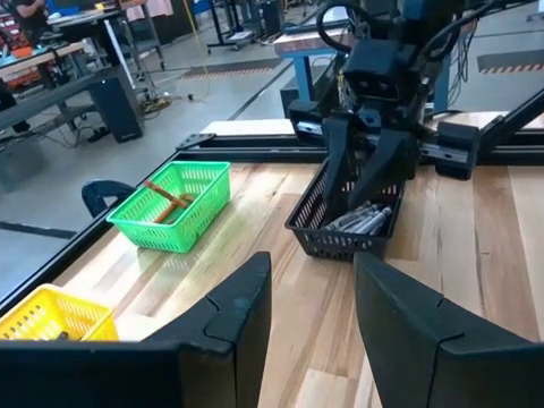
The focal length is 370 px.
<question>is the yellow bin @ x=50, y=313 more right than the gripper fingers
Write 1 for yes and 0 for no.</question>
<answer>0</answer>
<question>If we only count the gripper's forward direction, how far is the yellow bin from the fingertips? A rough figure will do.</question>
<answer>Looks like 9 inches.</answer>
